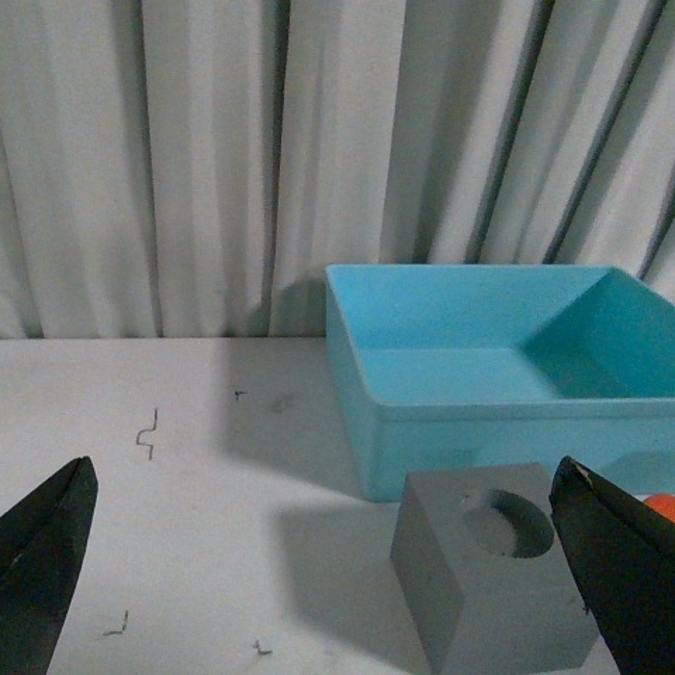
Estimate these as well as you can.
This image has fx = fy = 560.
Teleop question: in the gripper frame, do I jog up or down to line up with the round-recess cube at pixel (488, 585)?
Down

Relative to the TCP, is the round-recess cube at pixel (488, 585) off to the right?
Yes

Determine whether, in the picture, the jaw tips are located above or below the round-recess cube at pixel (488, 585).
Above

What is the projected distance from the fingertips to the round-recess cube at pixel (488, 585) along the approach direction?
Roughly 10.3 cm

